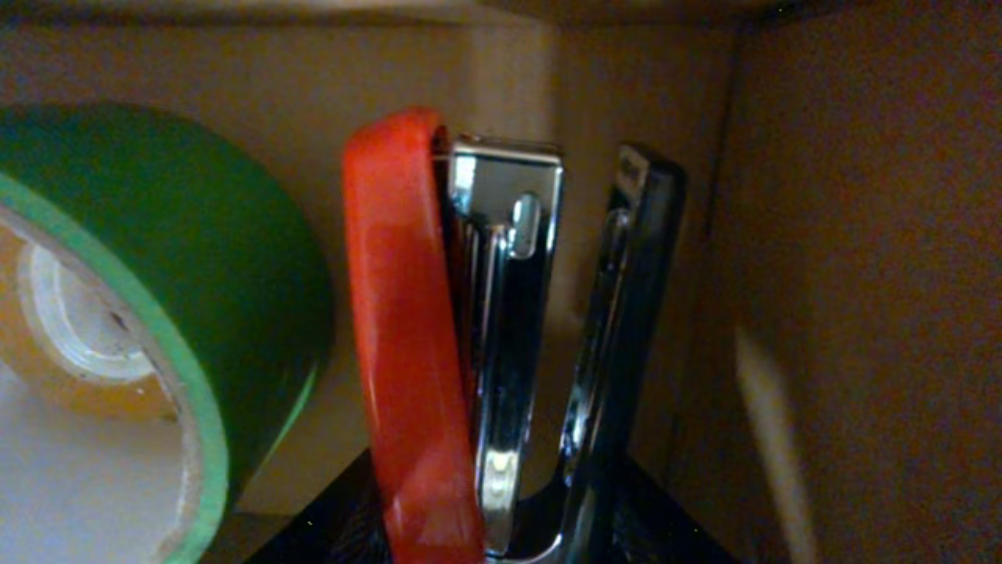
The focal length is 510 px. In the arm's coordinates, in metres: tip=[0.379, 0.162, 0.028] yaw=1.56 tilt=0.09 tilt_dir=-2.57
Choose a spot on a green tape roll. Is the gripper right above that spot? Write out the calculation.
Green tape roll: pixel (136, 195)
Where the gripper would land: (495, 466)
Offset right in the image ≈ -0.057 m
Offset up in the image ≈ 0.050 m
Image right, in the arm's axes = (cos(yaw), sin(yaw)) = (cos(1.56), sin(1.56)) = (0.011, 1.000)
Image up, in the arm's axes = (-sin(yaw), cos(yaw)) = (-1.000, 0.011)
Move = offset right × image right + offset up × image up = -0.057 × (0.011, 1.000) + 0.050 × (-1.000, 0.011) = (-0.051, -0.056) m
Goal = tip + move = (0.379, 0.162) + (-0.051, -0.056) = (0.328, 0.106) m
Distance to move = √((-0.051)² + (-0.056)²) = 0.076 m
Lined up (within 0.02 m)? 0.076 ≥ 0.02, so no
